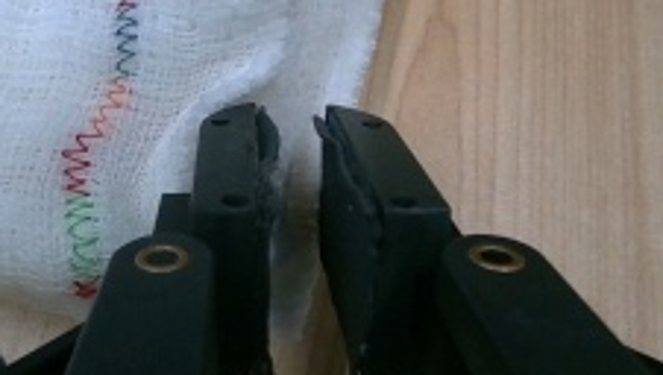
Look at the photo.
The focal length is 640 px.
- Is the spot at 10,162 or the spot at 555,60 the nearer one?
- the spot at 10,162
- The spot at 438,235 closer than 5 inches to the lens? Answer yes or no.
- yes
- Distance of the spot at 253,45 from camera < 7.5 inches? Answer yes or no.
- yes
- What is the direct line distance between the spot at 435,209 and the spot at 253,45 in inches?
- 1.5 inches
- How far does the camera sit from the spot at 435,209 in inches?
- 3.0 inches
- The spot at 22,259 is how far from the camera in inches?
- 3.5 inches
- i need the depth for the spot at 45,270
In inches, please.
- 3.6 inches
